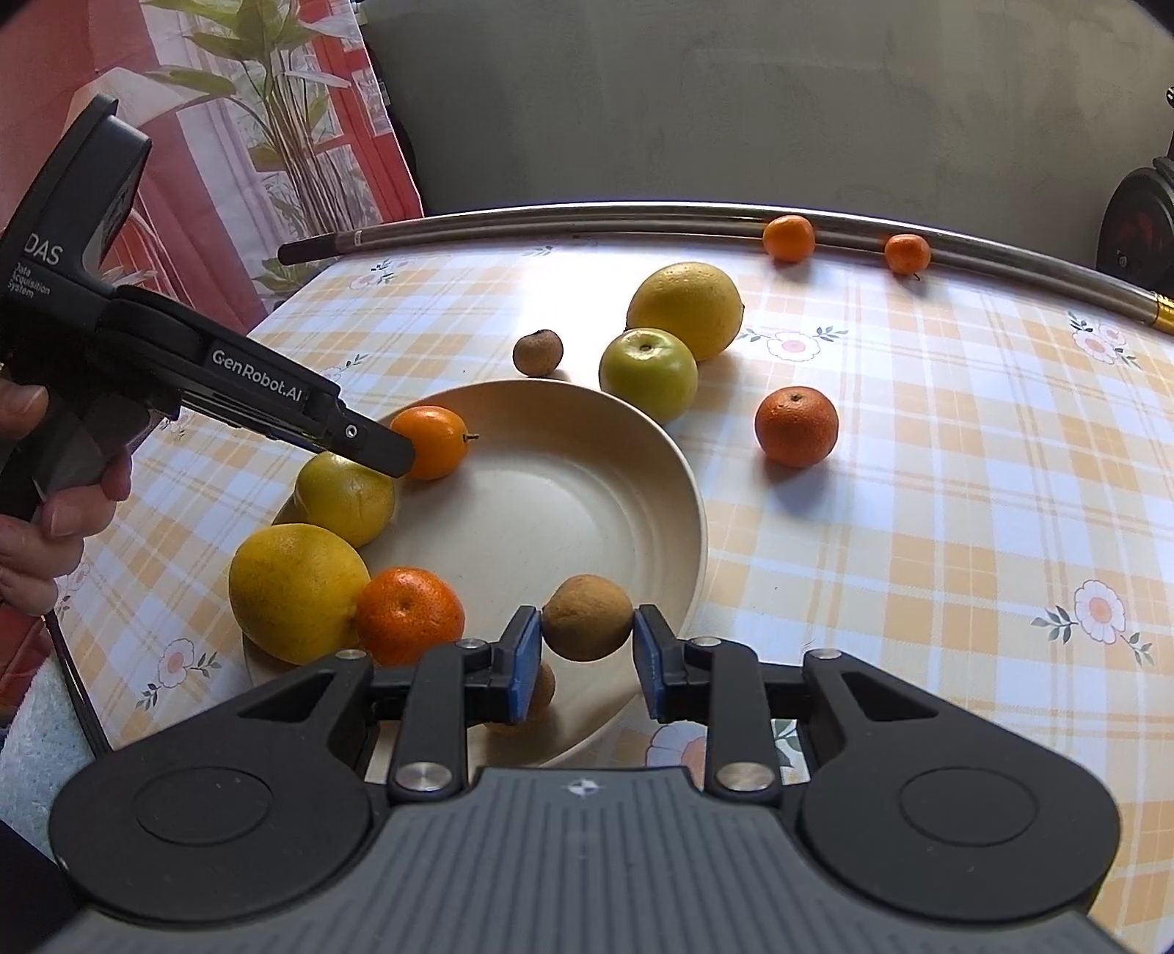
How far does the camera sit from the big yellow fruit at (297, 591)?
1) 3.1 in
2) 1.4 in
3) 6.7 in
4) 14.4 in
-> 3
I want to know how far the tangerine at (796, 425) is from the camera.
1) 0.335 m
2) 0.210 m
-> 2
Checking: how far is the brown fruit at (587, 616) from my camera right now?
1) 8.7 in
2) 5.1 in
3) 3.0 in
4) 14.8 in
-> 2
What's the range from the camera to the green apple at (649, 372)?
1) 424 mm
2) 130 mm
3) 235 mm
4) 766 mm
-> 3
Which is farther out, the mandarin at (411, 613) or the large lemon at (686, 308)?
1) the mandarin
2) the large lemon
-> 2
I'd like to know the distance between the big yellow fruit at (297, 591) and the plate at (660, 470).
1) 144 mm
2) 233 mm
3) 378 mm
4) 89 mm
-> 1
